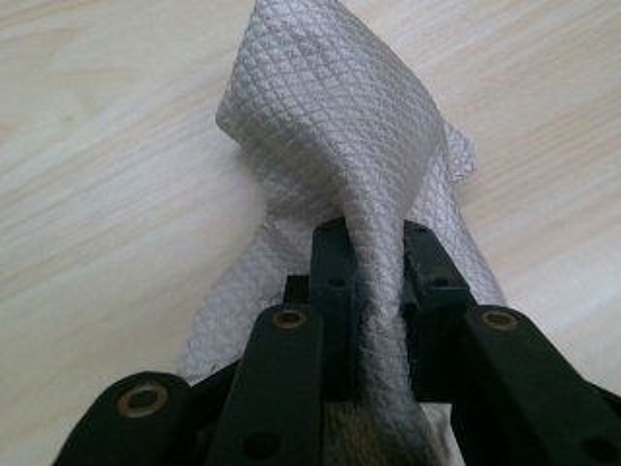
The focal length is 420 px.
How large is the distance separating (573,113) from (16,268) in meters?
0.181

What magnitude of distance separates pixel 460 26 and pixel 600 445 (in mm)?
134

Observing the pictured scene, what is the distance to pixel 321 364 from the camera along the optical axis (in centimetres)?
6.3

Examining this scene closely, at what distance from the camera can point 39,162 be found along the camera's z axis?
0.130 meters

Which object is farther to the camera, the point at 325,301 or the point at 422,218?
the point at 422,218

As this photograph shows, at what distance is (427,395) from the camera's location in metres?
0.079

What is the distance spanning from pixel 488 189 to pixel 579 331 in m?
0.052

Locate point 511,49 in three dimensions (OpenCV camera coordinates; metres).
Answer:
(0.068, -0.063, 0.139)

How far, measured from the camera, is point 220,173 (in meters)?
0.131

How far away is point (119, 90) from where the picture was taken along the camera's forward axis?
13.4 centimetres

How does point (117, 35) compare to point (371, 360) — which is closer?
point (371, 360)

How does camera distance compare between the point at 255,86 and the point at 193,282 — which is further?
the point at 193,282

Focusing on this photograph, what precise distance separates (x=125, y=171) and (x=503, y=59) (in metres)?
0.128

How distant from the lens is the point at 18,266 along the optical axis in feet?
0.412

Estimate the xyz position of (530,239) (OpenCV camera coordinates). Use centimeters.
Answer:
(7.0, 0.2, 12.9)

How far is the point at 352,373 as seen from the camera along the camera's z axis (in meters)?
0.082

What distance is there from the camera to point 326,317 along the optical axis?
0.078 m
